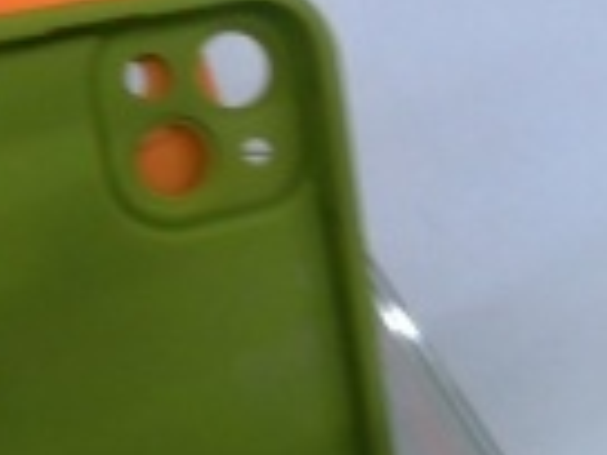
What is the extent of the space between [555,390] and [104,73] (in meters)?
0.142

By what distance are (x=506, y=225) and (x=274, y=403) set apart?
110 millimetres

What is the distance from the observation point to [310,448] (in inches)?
7.10

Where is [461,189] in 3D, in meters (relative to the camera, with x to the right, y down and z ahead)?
(0.044, -0.011, 0.268)

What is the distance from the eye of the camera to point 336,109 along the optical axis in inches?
6.46

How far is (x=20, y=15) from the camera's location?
0.148 m

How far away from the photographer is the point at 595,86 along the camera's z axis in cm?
28.9

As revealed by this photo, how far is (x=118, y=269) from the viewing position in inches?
6.45

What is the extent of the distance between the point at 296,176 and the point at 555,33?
16.0cm

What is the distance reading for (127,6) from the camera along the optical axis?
0.500 ft

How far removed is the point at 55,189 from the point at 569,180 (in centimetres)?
16.1

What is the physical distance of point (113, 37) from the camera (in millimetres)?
156

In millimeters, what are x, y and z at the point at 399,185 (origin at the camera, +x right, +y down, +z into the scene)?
(27, -12, 268)

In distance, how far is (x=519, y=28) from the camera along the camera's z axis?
0.300 metres

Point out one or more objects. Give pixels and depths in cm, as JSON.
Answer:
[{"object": "green phone case", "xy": [171, 399], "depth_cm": 17.1}]
